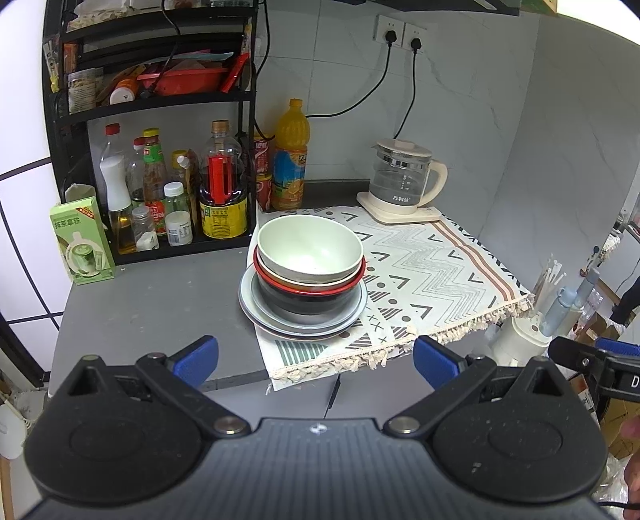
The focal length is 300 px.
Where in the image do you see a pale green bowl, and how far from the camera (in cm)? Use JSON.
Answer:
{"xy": [310, 250], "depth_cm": 47.4}

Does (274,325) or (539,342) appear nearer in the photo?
(274,325)

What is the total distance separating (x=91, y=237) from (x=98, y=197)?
22.3cm

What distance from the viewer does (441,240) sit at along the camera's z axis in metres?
0.708

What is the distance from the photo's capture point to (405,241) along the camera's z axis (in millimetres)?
678

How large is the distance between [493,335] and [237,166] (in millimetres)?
1146

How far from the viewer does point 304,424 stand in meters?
0.060

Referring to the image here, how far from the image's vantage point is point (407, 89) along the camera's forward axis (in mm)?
714

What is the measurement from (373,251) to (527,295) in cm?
40.0

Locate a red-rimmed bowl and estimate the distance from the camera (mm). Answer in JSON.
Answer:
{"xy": [312, 303], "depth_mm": 388}

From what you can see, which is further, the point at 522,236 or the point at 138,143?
the point at 522,236

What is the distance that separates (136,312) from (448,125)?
1.000 meters

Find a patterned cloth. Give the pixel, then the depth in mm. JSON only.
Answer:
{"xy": [432, 272], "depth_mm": 598}

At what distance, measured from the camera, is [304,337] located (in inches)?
15.49

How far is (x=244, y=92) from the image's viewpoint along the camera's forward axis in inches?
17.33

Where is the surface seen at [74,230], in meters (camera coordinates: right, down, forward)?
(-0.418, -0.064, 0.386)

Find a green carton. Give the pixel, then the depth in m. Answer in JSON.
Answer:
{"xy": [82, 240], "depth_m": 0.404}

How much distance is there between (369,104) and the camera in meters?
0.710

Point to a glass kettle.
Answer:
(404, 176)

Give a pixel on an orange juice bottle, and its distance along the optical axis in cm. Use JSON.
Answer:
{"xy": [292, 156], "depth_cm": 64.0}

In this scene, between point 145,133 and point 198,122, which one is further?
point 198,122

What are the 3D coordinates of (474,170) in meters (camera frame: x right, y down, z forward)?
(0.613, -0.379, 1.009)

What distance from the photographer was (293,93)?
0.624 meters
